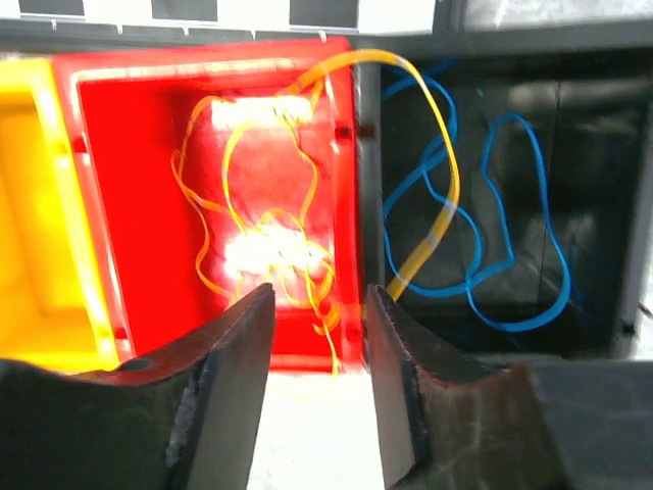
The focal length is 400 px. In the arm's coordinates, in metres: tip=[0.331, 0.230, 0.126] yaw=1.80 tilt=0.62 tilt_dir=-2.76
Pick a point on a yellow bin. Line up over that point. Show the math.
Yellow bin: at (55, 327)
Where the gripper would land: (329, 267)
Error right in the picture ≈ -0.193 m
Error up in the picture ≈ -0.068 m
Picture right, in the arm's axes = (cos(yaw), sin(yaw)) = (cos(1.80), sin(1.80)) = (-0.227, 0.974)
Picture up, in the arm's axes = (-sin(yaw), cos(yaw)) = (-0.974, -0.227)
Move = error right × picture right + error up × picture up = -0.193 × (-0.227, 0.974) + (-0.068) × (-0.974, -0.227) = (0.110, -0.173) m
Target = tip + move = (0.331, 0.230) + (0.110, -0.173) = (0.441, 0.057) m
Length of the move = √(0.110² + (-0.173)²) = 0.205 m
Lined up before the move (within 0.02 m)? 0.205 ≥ 0.02, so no
